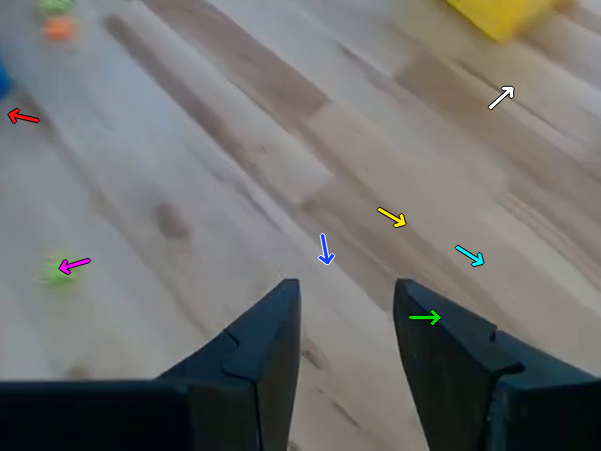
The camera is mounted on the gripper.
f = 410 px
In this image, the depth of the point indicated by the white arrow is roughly 29.2cm.
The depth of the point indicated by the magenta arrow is 29.4cm.
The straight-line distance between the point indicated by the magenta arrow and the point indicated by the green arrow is 29.1cm.
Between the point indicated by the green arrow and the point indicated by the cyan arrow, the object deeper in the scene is the point indicated by the cyan arrow.
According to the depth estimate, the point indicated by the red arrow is 36.0cm from the camera.
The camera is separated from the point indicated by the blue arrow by 26.5cm.
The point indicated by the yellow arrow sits 26.7cm from the camera.
